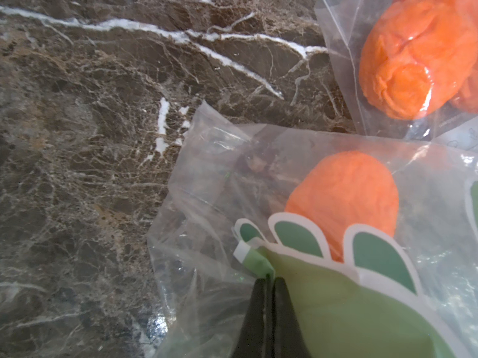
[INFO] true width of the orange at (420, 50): 0.069m
